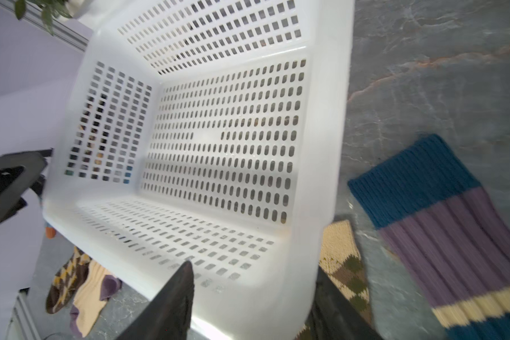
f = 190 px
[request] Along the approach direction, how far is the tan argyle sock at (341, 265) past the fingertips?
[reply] In the gripper's forward direction, the gap from the tips to the tan argyle sock at (341, 265) measures 48 millimeters.
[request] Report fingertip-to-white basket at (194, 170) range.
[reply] The gap from the gripper tips to the white basket is around 180 millimeters.
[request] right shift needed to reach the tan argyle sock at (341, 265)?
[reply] Yes
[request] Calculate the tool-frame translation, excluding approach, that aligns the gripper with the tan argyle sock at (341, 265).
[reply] The alignment correction needed for the tan argyle sock at (341, 265) in the gripper frame is 79 millimeters to the right and 55 millimeters down.
